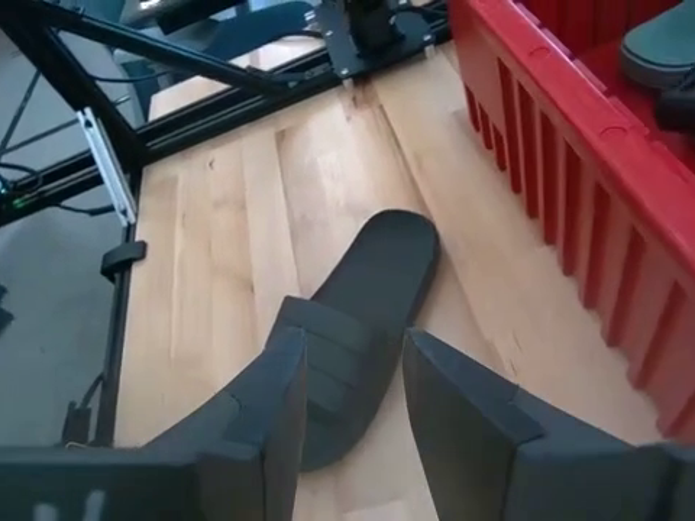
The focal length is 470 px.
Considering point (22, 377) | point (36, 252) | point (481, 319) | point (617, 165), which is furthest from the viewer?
point (36, 252)

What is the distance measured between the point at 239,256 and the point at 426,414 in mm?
421

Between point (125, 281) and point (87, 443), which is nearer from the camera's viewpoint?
point (87, 443)

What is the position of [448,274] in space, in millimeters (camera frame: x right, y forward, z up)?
(84, 404, -12)

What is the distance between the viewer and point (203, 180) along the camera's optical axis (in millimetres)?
587

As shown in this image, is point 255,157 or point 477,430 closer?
point 477,430

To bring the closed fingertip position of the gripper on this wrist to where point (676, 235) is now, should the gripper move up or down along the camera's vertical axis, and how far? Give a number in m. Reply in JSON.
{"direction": "up", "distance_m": 0.028}

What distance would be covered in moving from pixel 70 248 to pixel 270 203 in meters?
1.982

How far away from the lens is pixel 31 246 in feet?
7.248

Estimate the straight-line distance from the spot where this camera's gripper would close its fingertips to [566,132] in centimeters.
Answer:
15.7

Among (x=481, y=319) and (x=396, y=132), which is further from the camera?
(x=396, y=132)

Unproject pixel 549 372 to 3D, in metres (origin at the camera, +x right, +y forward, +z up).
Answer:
(0.140, 0.335, -0.078)

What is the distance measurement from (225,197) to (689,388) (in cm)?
46.9

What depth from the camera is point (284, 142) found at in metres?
0.581

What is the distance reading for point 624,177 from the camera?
177 millimetres

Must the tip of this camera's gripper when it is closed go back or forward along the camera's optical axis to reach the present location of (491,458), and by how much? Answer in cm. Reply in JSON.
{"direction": "back", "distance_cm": 4.3}

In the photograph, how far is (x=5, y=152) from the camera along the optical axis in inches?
108.89

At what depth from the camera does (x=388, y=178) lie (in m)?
0.491

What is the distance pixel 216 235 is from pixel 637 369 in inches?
16.00

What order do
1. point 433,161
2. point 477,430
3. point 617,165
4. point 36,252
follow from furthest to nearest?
point 36,252 > point 433,161 > point 617,165 > point 477,430

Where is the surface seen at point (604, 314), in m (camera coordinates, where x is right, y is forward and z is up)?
(0.164, 0.310, -0.035)

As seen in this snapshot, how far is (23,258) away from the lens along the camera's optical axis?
216.9 centimetres

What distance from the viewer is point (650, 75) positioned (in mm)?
432

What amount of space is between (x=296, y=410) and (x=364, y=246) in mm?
337

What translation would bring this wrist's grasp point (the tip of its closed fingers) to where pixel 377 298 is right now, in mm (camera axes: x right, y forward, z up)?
(20, 279, -12)

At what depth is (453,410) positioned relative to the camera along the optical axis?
7.8 centimetres

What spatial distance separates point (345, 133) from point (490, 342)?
1.013 feet
